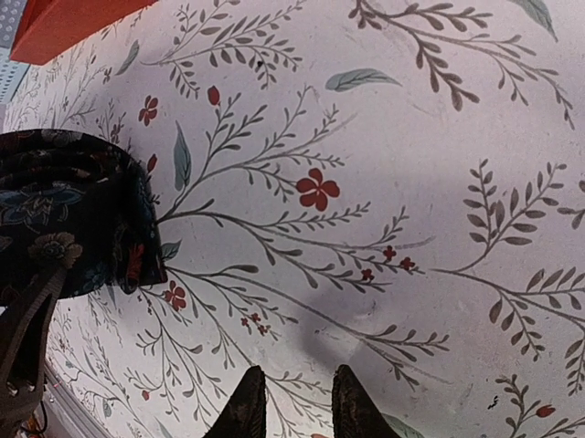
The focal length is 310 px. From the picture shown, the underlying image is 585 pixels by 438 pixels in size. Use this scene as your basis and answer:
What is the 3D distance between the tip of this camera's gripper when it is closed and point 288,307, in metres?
0.026

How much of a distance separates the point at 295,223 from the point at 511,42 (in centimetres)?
9.3

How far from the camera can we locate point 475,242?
7.9cm

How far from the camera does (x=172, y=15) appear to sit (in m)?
0.137

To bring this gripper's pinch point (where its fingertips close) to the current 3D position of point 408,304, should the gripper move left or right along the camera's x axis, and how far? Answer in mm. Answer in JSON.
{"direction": "right", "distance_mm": 34}

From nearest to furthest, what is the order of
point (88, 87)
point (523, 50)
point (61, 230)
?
point (523, 50)
point (61, 230)
point (88, 87)

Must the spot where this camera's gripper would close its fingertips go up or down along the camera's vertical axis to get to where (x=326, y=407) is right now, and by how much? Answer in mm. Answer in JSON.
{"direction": "down", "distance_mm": 20}

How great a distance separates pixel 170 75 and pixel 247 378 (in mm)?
138

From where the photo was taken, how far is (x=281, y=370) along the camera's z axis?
112 mm

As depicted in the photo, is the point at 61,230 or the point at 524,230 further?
the point at 61,230

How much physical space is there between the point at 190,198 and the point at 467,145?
0.109 m

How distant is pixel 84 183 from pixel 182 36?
86mm

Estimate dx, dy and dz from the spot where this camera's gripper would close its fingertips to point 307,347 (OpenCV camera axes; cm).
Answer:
(0.4, -0.5, 1.3)

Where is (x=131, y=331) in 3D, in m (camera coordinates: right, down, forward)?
(-0.100, 0.070, 0.164)

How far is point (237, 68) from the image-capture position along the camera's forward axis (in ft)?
0.380

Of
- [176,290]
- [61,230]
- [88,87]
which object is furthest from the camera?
[88,87]

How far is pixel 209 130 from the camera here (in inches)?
4.87

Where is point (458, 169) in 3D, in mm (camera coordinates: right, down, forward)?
(47, -14, 80)

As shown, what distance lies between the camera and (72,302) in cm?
21.3

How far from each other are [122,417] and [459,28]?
0.314 metres

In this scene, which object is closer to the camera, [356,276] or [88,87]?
[356,276]

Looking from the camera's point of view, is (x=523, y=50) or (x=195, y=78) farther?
(x=195, y=78)

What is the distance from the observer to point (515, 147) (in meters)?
0.071

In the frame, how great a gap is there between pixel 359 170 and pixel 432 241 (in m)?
0.031

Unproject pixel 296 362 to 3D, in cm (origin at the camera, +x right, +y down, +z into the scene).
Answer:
(0.1, 5.5, 10.9)

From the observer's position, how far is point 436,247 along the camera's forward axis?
0.084 meters

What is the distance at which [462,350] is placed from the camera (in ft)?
0.265
